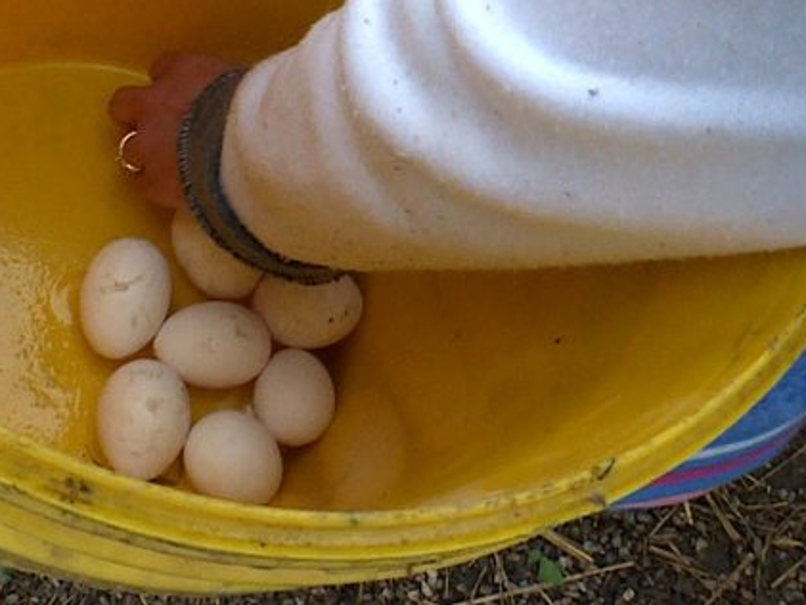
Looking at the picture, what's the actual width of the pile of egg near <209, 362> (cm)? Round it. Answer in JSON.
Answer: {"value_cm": 13}
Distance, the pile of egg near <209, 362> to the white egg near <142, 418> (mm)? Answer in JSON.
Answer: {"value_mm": 45}
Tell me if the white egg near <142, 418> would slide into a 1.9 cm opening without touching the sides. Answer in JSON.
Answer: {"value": false}
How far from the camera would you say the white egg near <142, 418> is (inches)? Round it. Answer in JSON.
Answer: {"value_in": 31}
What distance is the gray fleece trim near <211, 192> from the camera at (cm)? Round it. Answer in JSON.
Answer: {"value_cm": 76}
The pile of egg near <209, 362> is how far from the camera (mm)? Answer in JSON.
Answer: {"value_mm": 819}
